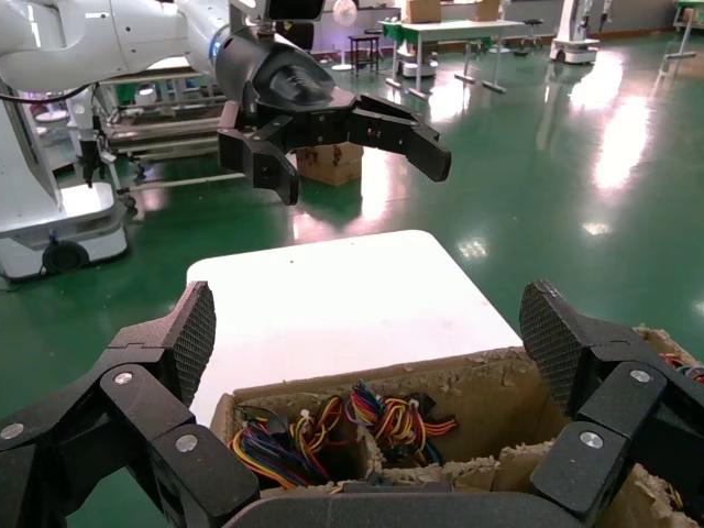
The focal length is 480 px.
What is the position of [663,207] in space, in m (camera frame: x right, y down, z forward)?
(1.651, -0.300, 2.592)

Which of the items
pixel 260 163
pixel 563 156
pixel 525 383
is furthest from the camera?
pixel 563 156

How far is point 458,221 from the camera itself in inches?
99.67

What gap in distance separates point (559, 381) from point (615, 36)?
7889 mm

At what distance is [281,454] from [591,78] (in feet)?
18.179

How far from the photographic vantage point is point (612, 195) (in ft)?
8.959

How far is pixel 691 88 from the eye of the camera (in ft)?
14.806

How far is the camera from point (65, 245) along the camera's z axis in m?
2.157

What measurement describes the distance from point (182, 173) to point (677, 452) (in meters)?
3.567

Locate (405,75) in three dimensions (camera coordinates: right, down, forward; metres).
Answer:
(0.580, -2.077, 5.320)

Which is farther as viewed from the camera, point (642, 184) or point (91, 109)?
point (642, 184)

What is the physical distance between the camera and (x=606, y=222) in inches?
96.94

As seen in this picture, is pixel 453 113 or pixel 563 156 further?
pixel 453 113

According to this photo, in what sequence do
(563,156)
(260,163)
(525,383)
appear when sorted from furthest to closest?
1. (563,156)
2. (525,383)
3. (260,163)

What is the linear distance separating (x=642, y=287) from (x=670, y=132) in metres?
2.145

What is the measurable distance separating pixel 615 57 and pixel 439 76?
222.2 cm

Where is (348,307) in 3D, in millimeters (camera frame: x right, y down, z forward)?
(-9, 83, 914)

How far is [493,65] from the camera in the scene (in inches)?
220.55

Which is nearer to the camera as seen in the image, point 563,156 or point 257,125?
point 257,125

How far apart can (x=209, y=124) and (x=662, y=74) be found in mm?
4632

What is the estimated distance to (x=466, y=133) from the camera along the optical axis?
367.5 cm

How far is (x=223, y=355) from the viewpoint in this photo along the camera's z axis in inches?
31.79

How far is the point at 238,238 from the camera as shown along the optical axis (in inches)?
98.57
